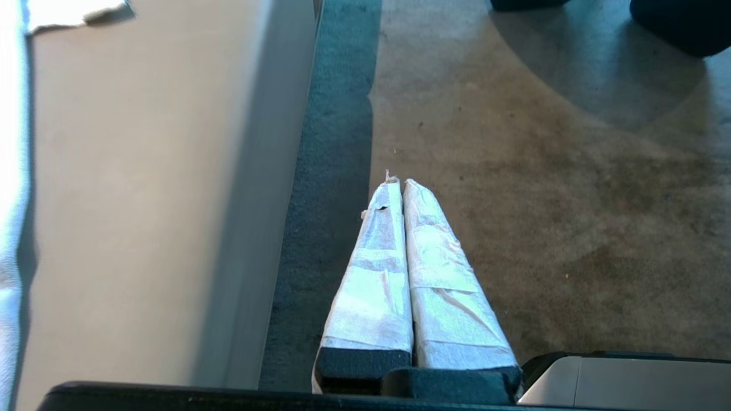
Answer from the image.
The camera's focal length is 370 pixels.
[INFO] farther target (the spot at pixel 250,305, the sofa at 142,199): The spot at pixel 250,305
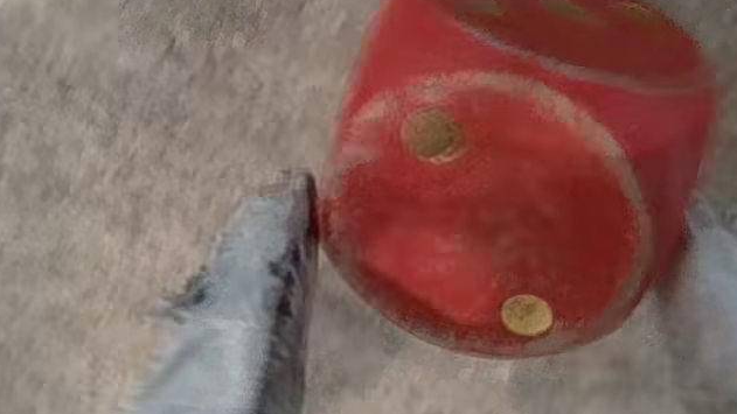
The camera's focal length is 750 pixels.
[INFO] farther target (the spot at pixel 150,53, the spot at pixel 335,364): The spot at pixel 335,364
